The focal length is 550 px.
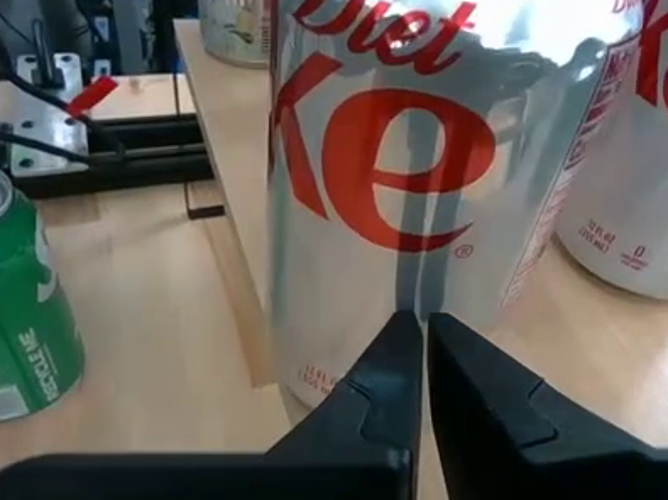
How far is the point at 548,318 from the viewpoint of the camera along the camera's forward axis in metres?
0.181

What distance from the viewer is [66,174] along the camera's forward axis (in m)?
0.419

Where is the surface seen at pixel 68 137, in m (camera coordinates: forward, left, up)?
(0.443, 0.204, 0.087)

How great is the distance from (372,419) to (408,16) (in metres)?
0.056

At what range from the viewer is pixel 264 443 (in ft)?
0.970

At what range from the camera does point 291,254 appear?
0.111m

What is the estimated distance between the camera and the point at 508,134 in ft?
0.285

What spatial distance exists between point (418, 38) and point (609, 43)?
0.106 ft

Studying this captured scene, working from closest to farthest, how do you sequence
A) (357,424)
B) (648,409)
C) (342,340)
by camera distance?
(357,424) < (342,340) < (648,409)

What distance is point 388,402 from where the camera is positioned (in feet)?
0.224

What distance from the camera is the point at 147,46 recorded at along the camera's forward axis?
1.578 meters

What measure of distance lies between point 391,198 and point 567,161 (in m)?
0.033

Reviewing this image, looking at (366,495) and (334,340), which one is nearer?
(366,495)

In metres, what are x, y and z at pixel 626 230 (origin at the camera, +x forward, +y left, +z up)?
(0.176, -0.098, 0.006)

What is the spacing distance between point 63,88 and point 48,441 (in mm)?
331

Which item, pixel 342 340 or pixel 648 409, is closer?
pixel 342 340

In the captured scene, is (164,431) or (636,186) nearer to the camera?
(636,186)

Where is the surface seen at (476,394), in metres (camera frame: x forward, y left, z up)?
(0.071, -0.019, -0.019)

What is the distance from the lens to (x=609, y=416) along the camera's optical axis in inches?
6.08

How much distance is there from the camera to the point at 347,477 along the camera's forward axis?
3.5 centimetres

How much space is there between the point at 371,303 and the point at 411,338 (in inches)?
0.85

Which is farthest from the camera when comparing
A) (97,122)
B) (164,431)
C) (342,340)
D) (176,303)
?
(97,122)

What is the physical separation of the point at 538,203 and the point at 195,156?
389 millimetres
